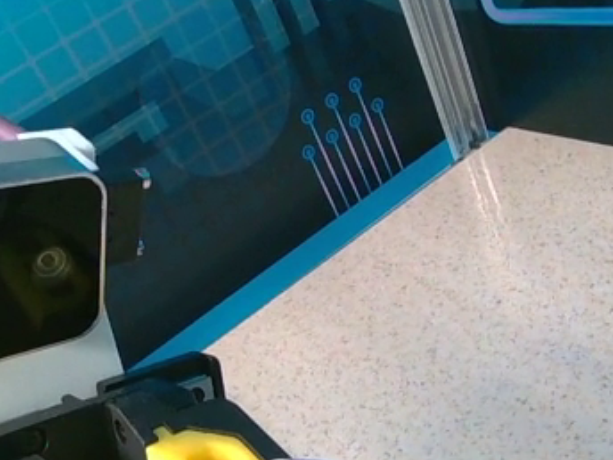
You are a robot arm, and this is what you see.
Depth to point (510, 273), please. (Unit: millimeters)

670

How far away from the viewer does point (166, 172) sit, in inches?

30.3

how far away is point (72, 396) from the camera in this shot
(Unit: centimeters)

16.9

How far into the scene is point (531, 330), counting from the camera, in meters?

0.602

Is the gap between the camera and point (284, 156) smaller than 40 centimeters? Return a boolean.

false

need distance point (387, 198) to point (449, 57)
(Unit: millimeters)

192

